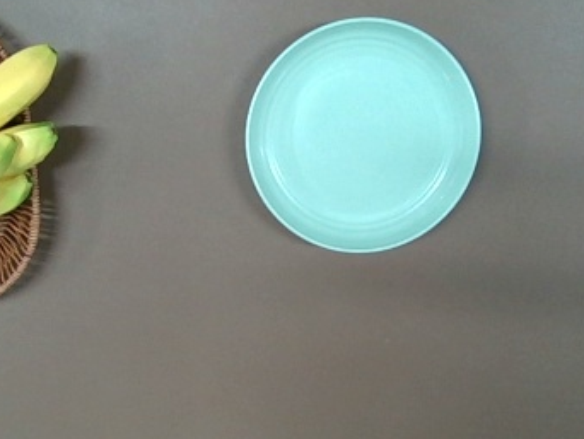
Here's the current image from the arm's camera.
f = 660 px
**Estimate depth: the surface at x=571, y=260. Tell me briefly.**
Maybe 0.621 metres.

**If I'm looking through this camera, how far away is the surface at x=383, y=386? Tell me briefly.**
About 0.653 metres.

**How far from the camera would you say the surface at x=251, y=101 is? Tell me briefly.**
It's roughly 0.566 metres from the lens.

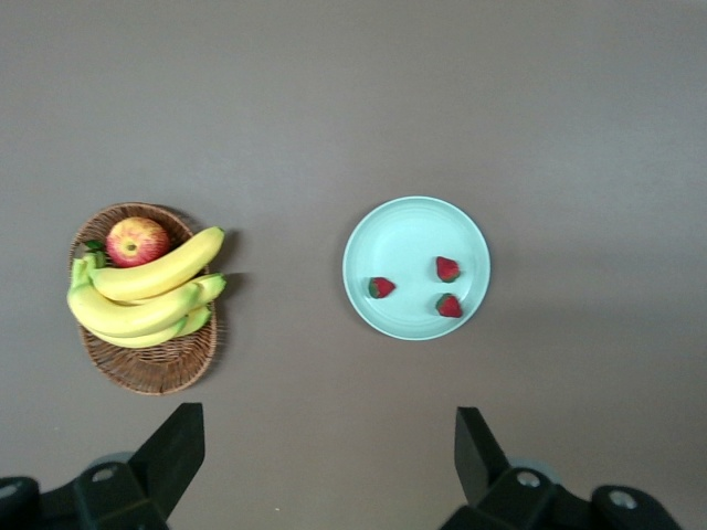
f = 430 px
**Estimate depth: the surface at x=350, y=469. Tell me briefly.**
Maybe 0.657 metres.

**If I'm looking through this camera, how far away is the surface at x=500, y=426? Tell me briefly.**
About 0.634 metres.

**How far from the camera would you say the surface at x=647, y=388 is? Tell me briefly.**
It's roughly 0.614 metres from the lens.

